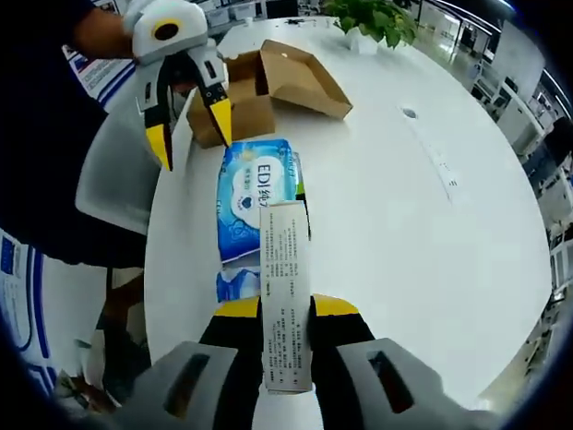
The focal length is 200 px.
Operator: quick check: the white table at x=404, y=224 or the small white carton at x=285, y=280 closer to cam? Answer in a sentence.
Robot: The small white carton sits closer.
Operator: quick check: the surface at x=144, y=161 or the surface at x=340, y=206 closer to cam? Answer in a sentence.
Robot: The surface at x=340, y=206 sits closer.
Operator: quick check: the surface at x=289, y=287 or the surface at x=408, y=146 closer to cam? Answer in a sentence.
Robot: The surface at x=289, y=287 sits closer.
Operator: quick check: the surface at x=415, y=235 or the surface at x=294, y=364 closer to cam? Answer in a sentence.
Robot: The surface at x=294, y=364 sits closer.
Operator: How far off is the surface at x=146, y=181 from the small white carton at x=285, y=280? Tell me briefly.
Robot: 39.2 cm
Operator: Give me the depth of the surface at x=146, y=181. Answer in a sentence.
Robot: That's 33.3 cm.
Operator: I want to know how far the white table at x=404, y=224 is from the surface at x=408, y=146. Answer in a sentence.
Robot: The distance is about 18.0 cm.
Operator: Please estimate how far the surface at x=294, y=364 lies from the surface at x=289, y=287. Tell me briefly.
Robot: Just about 4.6 cm.
